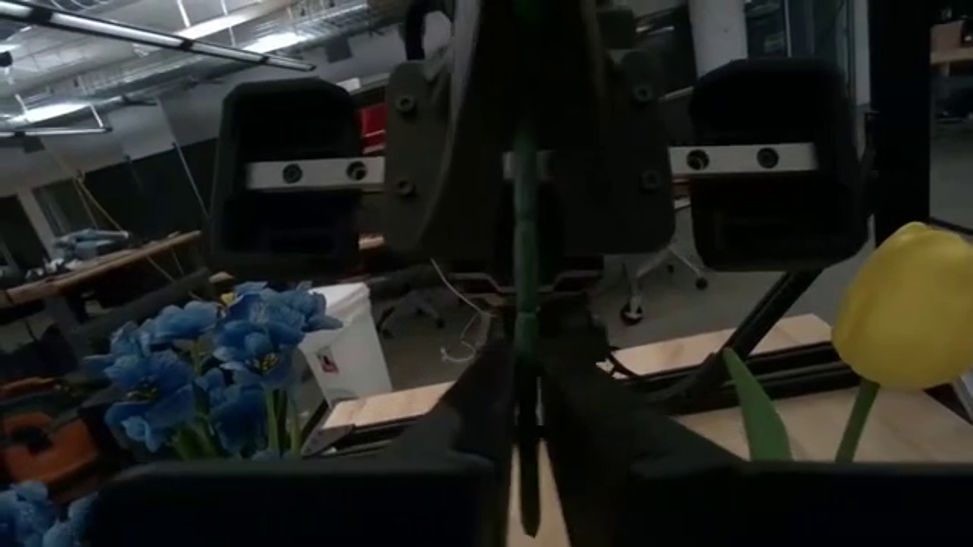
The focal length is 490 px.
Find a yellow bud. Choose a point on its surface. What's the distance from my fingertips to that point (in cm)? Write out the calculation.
Where the fingertips would meet: at (535, 364), depth ≈ 11.0 cm
Yellow bud: at (903, 325), depth ≈ 13.2 cm
Ahead = object depth - fingertip depth = 13.2 - 11.0 = 2.2 cm
Right of the fingertips ≈ 10.2 cm
Down from the fingertips ≈ -0.6 cm
Distance = sqrt(ahead^2 + right^2 + down^2) = sqrt(2.2^2 + 10.2^2 + (-0.6)^2) = 10.5 cm
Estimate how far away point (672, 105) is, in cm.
16.7
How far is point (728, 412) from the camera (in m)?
0.561
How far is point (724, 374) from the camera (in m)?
0.567
